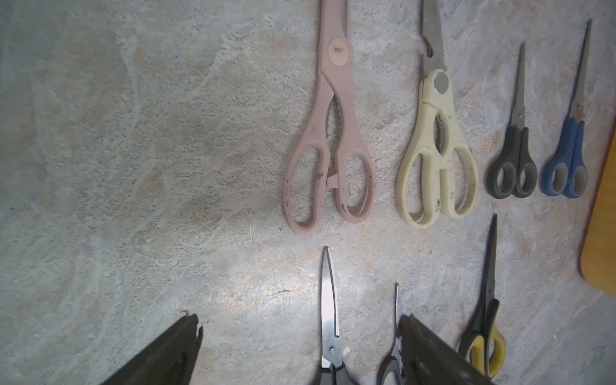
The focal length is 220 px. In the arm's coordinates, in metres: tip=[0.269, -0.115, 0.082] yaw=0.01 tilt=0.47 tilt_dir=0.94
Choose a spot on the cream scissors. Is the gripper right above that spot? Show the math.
Cream scissors: pixel (435, 86)
Going straight down, the gripper lands at: (273, 264)
Gap right in the picture ≈ 0.127 m
Gap up in the picture ≈ 0.128 m
Picture right, in the arm's axes = (cos(yaw), sin(yaw)) = (cos(0.01), sin(0.01)) = (1.000, 0.010)
Picture up, in the arm's axes = (-sin(yaw), cos(yaw)) = (-0.010, 1.000)
Move = gap right × picture right + gap up × picture up = 0.127 × (1.000, 0.010) + 0.128 × (-0.010, 1.000) = (0.126, 0.129) m
Goal = tip + move = (0.269, -0.115) + (0.126, 0.129) = (0.395, 0.014) m
Distance to move = √(0.126² + 0.129²) = 0.180 m
Lined up (within 0.02 m)? 0.180 ≥ 0.02, so no
